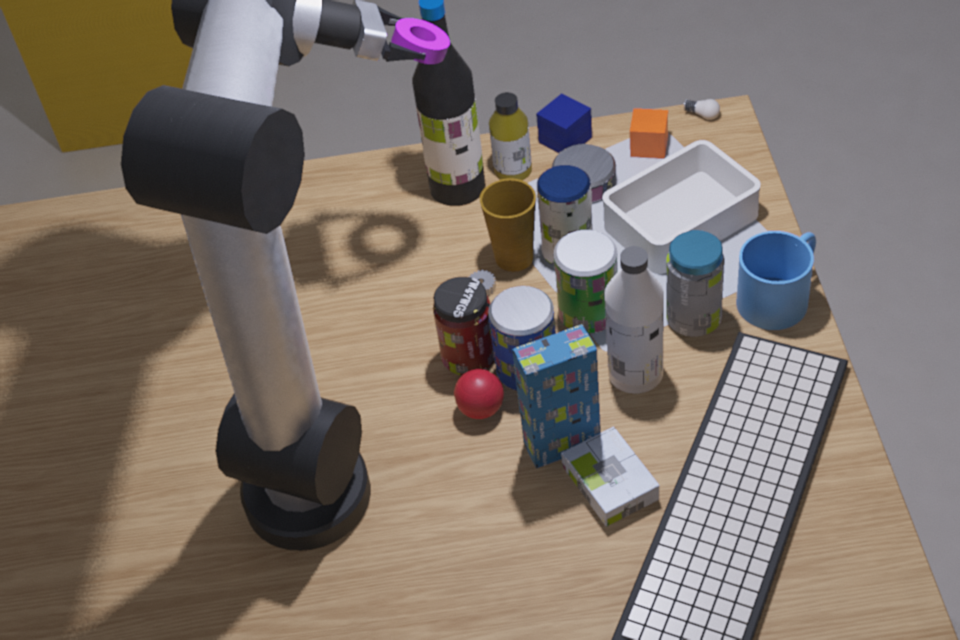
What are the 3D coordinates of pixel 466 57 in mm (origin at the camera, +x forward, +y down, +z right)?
(3329, -629, -32)

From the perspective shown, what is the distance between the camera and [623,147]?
1.888m

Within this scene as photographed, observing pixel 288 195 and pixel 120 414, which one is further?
pixel 120 414

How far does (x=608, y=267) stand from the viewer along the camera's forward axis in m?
1.598

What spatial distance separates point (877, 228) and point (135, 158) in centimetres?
200.0

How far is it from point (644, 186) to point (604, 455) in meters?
0.423

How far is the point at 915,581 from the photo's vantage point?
4.649 feet

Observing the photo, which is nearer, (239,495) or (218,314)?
(218,314)

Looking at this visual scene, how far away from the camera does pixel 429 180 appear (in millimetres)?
1836

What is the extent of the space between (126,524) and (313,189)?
55.4 centimetres

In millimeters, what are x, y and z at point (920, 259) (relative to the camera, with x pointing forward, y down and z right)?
(2769, -121, 878)

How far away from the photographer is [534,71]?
3.270m

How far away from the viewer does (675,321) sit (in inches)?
64.75

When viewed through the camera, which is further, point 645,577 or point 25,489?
point 25,489

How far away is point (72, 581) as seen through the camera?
4.958ft

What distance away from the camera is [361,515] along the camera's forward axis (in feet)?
4.995

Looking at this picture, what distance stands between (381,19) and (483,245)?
0.349m
